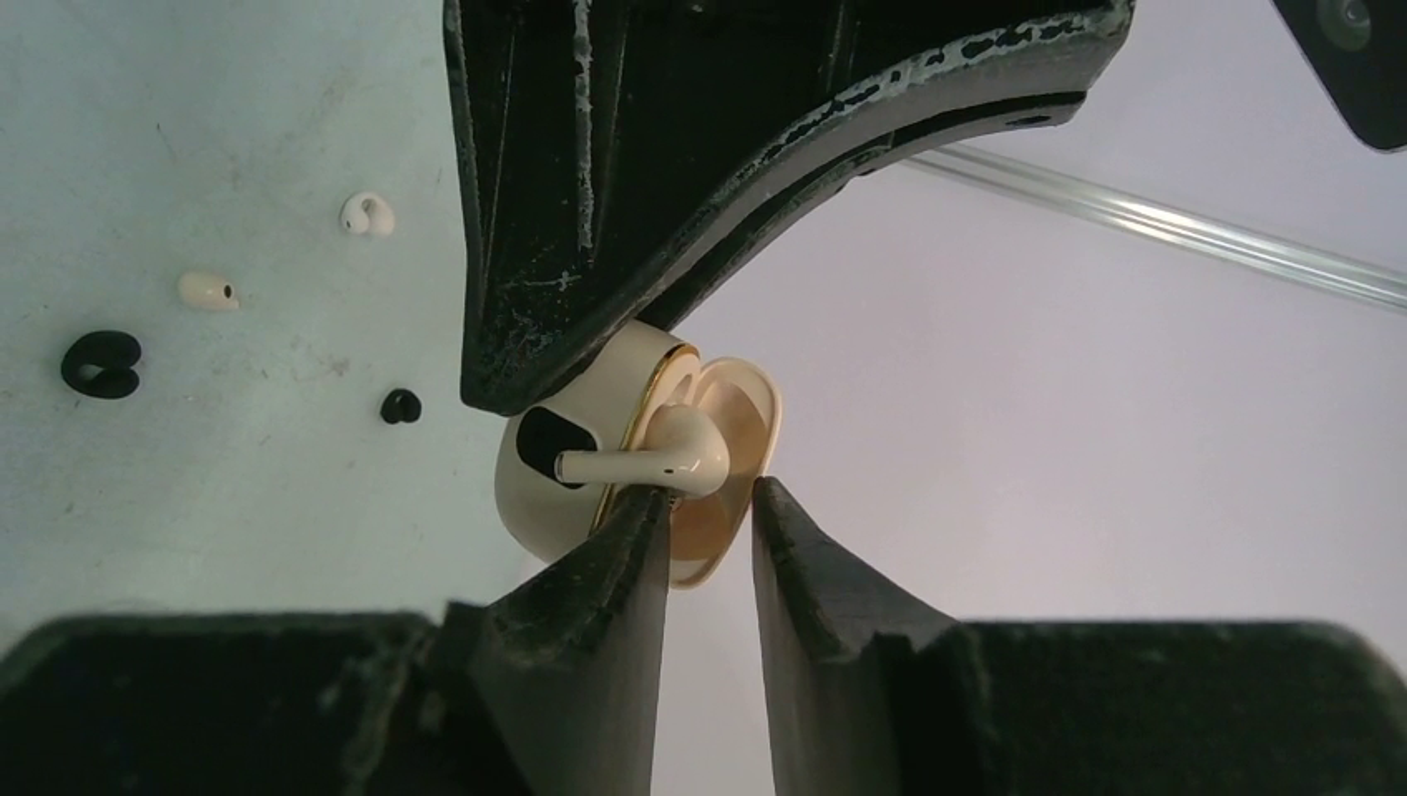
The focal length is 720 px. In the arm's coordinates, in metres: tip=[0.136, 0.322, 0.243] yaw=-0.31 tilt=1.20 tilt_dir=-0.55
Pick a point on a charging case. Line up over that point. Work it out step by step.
Charging case: at (647, 373)
Spot straight below the gripper: (705, 484)
Gap right in the image: about 0.008 m (as if seen from straight overhead; perspective puts the point's pixel left of the landing spot)
Gap up in the image: about 0.026 m
Image right, in the arm's axes = (cos(yaw), sin(yaw)) = (cos(-0.31), sin(-0.31)) = (0.952, -0.305)
Image up, in the arm's axes = (-sin(yaw), cos(yaw)) = (0.305, 0.952)
Move = gap right * image right + gap up * image up = 0.008 * (0.952, -0.305) + 0.026 * (0.305, 0.952) = (0.016, 0.022) m
Target = tip + move = (0.136, 0.322) + (0.016, 0.022) = (0.152, 0.344) m
Length of the move = sqrt(0.016^2 + 0.022^2) = 0.027 m
Already lined up (within 0.02 m)? 0.027 >= 0.02, so no
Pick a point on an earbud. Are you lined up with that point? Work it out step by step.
Earbud: at (369, 216)
Spot straight below the gripper: (705, 484)
Gap right in the image: about 0.118 m (as if seen from straight overhead; perspective puts the point's pixel left of the landing spot)
Gap up in the image: about -0.138 m (as if seen from straight overhead; perspective puts the point's pixel above the landing spot)
Image right, in the arm's axes = (cos(yaw), sin(yaw)) = (cos(-0.31), sin(-0.31)) = (0.952, -0.305)
Image up, in the arm's axes = (-sin(yaw), cos(yaw)) = (0.305, 0.952)
Move = gap right * image right + gap up * image up = 0.118 * (0.952, -0.305) + (-0.138) * (0.305, 0.952) = (0.070, -0.167) m
Target = tip + move = (0.136, 0.322) + (0.070, -0.167) = (0.206, 0.155) m
Length of the move = sqrt(0.070^2 + (-0.167)^2) = 0.181 m
Lined up (within 0.02 m)? 0.181 >= 0.02, so no
